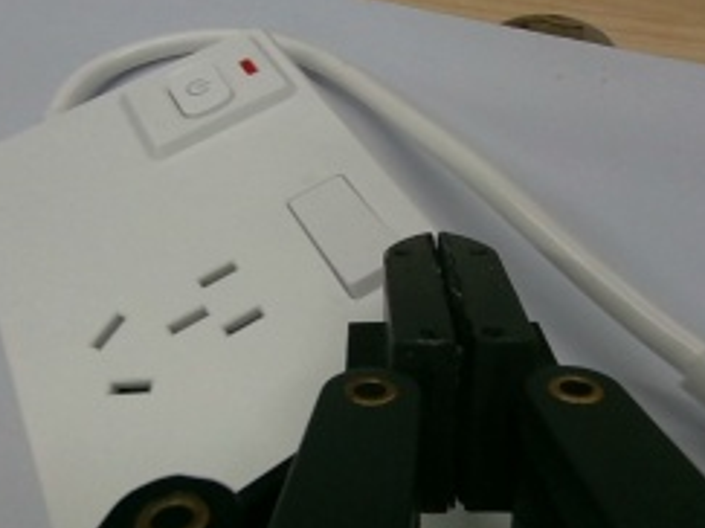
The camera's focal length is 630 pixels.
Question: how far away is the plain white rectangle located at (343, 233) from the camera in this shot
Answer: ~12.7 centimeters

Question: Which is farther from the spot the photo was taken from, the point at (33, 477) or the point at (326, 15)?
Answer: the point at (326, 15)

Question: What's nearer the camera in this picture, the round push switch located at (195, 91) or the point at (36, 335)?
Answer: the point at (36, 335)

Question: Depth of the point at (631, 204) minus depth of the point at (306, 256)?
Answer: ~2.6 centimeters

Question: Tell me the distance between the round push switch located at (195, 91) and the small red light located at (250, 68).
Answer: ~1.5 centimeters

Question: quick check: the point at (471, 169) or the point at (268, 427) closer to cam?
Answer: the point at (268, 427)

